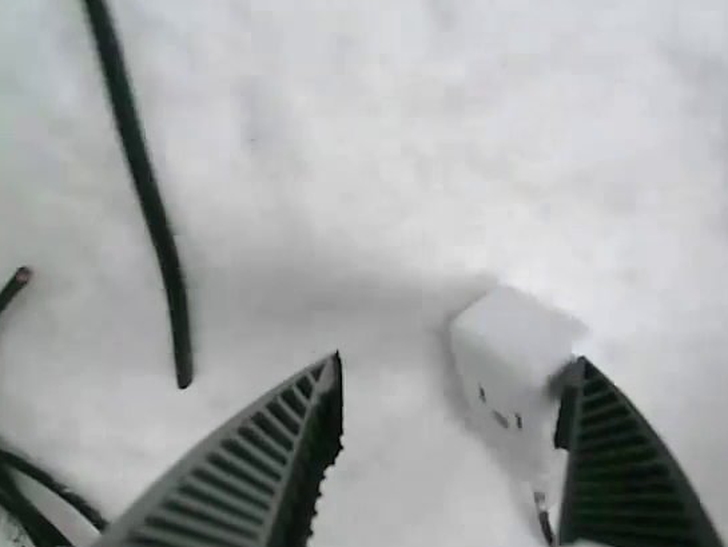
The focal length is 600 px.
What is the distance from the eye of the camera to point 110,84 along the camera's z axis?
127mm

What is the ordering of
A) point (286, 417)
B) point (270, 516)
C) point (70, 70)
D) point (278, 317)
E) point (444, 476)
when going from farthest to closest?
point (444, 476) > point (278, 317) > point (70, 70) > point (286, 417) > point (270, 516)

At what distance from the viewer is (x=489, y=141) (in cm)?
13.5

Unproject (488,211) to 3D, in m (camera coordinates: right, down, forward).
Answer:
(0.030, -0.015, 0.145)

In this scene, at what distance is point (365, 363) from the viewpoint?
17.0 cm

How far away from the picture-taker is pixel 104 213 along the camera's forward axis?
147 mm

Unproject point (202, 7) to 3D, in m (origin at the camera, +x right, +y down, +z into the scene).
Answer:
(-0.033, -0.054, 0.123)

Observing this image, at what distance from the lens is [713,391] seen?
0.17 metres

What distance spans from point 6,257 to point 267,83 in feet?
0.27

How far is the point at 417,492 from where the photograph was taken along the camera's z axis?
19.8cm

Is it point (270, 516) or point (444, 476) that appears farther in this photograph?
point (444, 476)

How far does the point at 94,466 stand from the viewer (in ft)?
0.63

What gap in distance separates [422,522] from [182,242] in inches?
4.91

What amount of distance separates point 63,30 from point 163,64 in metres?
0.02

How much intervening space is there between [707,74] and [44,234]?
0.16 meters

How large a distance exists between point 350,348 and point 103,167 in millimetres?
77

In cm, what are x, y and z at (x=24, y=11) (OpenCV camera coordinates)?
(-6.9, -5.4, 12.5)

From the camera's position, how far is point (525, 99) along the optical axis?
13.0cm

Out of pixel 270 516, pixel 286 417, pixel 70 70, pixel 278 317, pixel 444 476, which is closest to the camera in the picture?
pixel 270 516

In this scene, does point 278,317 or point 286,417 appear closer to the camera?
point 286,417

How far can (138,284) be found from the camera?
15.7 cm

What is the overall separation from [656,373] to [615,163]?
2.64 inches
